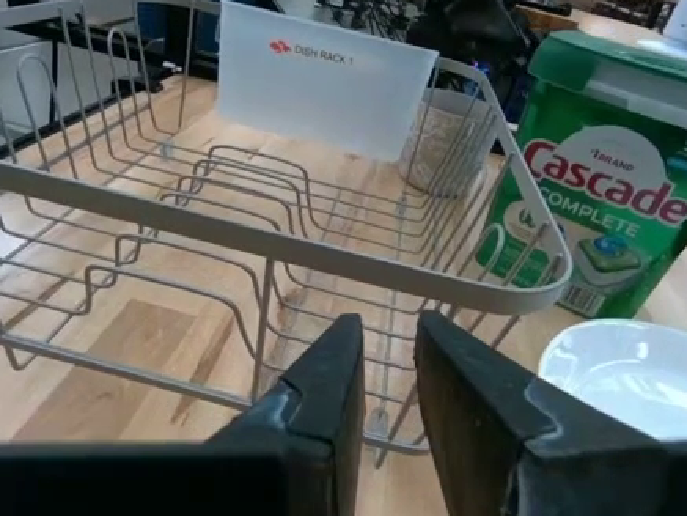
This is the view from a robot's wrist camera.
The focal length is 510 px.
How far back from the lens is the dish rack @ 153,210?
It's about 16.0 cm away.
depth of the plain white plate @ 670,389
The camera is 32.8 cm from the plain white plate @ 670,389.
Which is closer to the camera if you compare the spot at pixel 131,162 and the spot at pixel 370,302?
I'd say the spot at pixel 370,302.
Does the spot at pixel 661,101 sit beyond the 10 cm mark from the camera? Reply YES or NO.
YES
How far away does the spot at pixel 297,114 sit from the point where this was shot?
About 48.4 cm.
